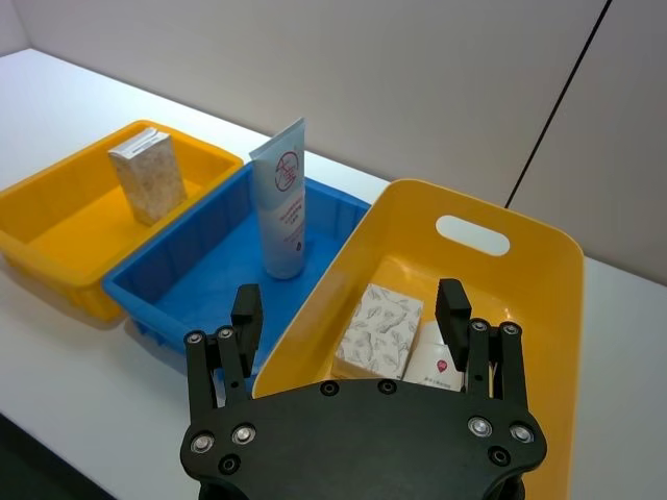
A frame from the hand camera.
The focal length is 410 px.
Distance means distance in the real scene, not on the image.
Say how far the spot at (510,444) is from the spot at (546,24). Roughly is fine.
Approximately 43 cm.
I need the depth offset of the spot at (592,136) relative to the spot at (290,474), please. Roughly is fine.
The gap is 35 cm.
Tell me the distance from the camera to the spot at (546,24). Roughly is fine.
40 cm.
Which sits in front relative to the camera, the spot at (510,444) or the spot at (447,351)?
Pretty sure it's the spot at (510,444).
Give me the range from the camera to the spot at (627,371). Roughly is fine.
I'd estimate 42 cm.
